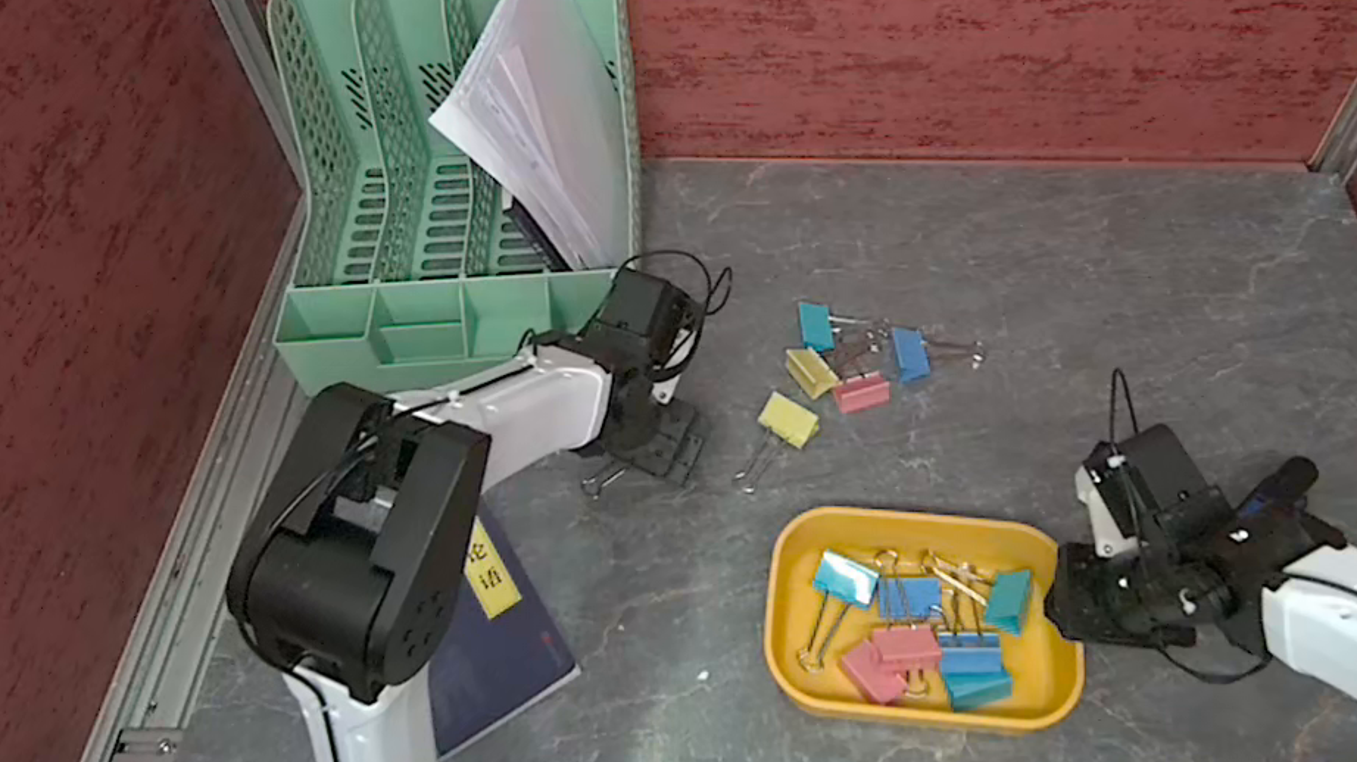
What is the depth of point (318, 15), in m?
1.065
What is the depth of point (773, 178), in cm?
122.5
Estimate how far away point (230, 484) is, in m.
1.000
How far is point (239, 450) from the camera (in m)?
1.021
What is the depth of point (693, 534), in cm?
95.0
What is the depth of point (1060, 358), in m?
1.071
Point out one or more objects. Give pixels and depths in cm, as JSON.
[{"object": "yellow binder clip", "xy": [785, 419], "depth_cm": 100.5}, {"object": "yellow binder clip in pile", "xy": [805, 368], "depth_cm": 103.4}, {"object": "white paper stack", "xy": [542, 106], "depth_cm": 96.1}]
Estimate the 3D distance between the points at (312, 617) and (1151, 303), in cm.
87.9
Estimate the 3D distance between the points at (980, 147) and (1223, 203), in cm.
27.9
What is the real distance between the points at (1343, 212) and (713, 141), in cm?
72.0
